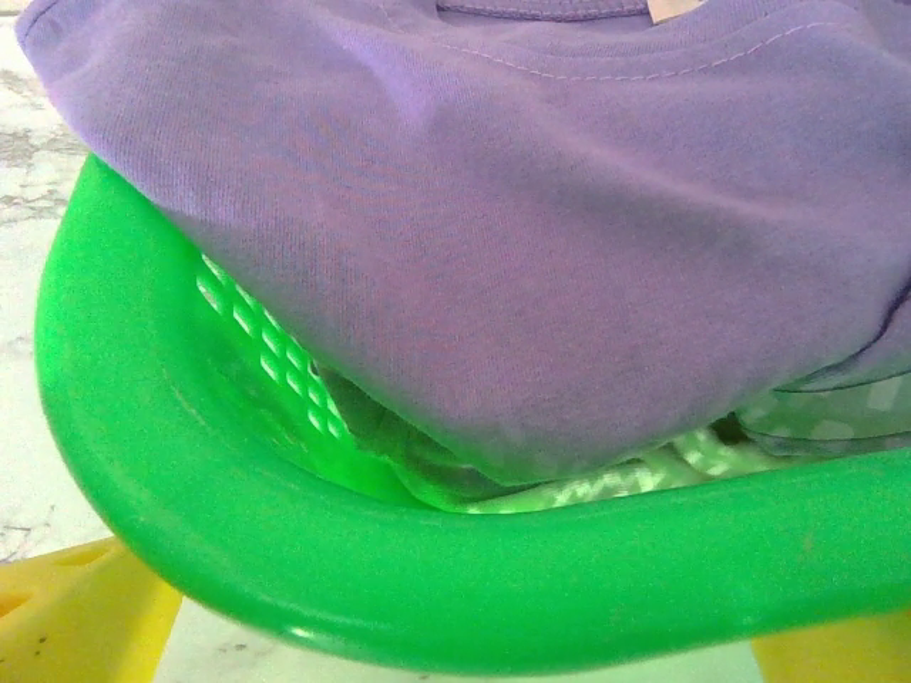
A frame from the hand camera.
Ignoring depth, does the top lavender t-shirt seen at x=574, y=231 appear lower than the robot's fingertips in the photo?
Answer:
No.
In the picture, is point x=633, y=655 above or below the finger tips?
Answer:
Point x=633, y=655 appears below the finger tips in the picture.
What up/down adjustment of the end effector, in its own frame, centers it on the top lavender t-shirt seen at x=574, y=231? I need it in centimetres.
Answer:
It's 4.7 centimetres up in the gripper's frame.
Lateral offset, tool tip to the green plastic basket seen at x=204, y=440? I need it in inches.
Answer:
It comes to 1.2 inches left.
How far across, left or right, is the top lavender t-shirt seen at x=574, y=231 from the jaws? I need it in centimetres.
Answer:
It comes to 2.1 centimetres right.
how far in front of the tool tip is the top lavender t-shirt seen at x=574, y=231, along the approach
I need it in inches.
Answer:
Still 1.4 inches.
